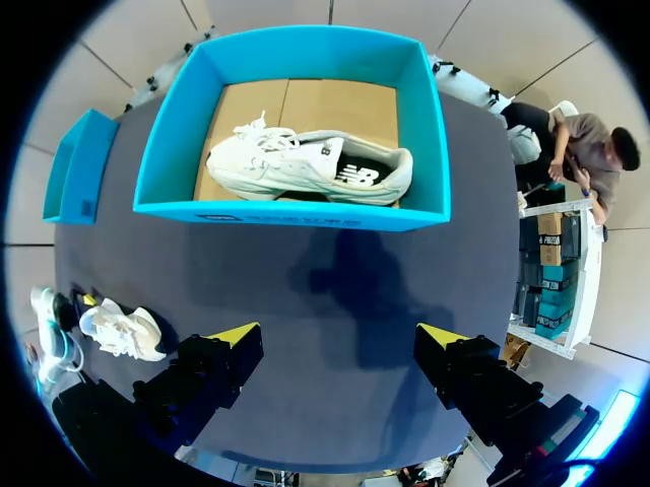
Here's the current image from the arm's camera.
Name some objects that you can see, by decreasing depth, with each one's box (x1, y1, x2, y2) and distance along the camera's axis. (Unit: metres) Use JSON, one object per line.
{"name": "brown cardboard box", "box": [194, 79, 398, 201], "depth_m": 0.324}
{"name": "white sneaker", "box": [206, 112, 412, 205], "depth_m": 0.228}

